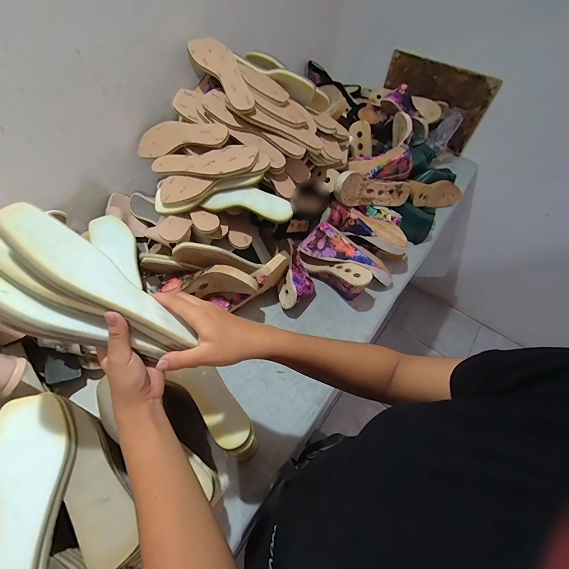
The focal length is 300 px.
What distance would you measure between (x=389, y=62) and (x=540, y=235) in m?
0.93

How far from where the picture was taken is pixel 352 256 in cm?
71.4

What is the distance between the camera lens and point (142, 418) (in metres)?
0.30

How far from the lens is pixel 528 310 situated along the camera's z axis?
1478mm

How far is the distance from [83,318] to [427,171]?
99.2cm

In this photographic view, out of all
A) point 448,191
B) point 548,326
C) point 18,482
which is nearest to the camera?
point 18,482

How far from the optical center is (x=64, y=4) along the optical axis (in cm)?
51.9

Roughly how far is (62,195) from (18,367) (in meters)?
0.41

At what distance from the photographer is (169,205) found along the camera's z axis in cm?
63.2

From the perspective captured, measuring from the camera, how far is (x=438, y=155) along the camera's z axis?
43.37 inches

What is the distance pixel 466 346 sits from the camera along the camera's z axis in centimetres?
156.0

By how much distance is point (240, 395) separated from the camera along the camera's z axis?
58.2cm

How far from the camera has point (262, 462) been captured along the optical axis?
20.41 inches

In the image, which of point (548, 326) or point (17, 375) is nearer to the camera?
point (17, 375)

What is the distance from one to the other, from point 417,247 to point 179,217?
2.144 ft

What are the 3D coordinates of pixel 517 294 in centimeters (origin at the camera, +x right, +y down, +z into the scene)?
(114.2, 4.8, 145.0)

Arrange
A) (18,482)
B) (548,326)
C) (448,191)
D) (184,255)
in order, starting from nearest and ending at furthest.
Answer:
(18,482), (184,255), (448,191), (548,326)

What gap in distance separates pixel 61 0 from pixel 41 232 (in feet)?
1.69

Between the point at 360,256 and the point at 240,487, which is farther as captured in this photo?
the point at 360,256

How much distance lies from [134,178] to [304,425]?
2.401ft

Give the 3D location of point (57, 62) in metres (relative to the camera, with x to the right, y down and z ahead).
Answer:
(-0.417, -0.408, 0.545)

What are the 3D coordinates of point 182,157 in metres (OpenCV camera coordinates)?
(-0.223, -0.279, 0.650)

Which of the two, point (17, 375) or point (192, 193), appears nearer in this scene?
point (17, 375)
